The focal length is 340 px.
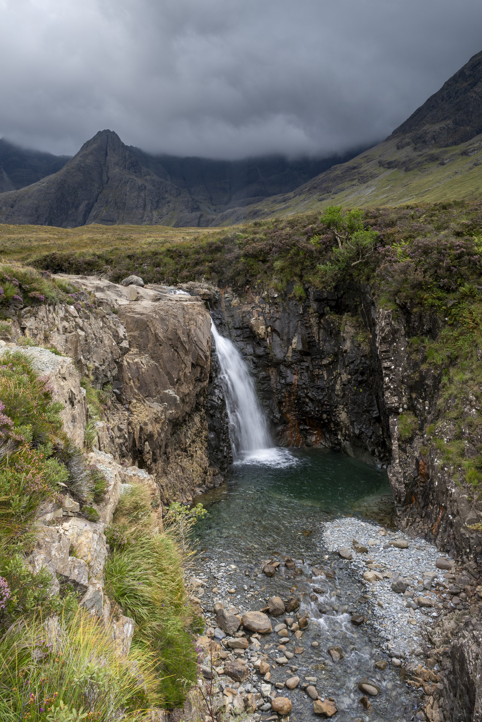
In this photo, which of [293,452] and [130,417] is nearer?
[130,417]

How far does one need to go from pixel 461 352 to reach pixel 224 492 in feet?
48.1

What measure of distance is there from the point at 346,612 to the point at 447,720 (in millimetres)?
3779

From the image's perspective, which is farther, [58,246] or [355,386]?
[58,246]

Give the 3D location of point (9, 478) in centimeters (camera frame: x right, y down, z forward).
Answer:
(-349, 177, 512)

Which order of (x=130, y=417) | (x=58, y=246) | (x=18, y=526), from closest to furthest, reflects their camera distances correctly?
(x=18, y=526) < (x=130, y=417) < (x=58, y=246)

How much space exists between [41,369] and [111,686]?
6.75 meters

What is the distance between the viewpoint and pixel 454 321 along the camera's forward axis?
58.4ft

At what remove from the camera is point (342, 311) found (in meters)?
27.5

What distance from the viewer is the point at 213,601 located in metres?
11.3

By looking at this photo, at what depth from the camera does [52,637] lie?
378 centimetres

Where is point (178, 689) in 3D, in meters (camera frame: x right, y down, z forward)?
(-1.04, 5.51, 5.69)

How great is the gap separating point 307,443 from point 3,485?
1011 inches

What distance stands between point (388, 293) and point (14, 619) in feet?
73.4

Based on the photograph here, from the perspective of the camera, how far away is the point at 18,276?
13.9m

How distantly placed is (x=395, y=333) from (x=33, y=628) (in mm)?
20691

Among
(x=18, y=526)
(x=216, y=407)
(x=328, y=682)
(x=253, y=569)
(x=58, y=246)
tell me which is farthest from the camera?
(x=58, y=246)

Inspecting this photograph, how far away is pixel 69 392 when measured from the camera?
9125mm

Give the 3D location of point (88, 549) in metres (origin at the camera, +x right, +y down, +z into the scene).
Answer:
(-2.48, 3.06, 5.51)

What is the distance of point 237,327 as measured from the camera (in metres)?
29.6

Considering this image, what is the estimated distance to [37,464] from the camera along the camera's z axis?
5.61 m

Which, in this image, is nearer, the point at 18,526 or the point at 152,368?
the point at 18,526

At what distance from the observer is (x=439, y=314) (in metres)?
18.5
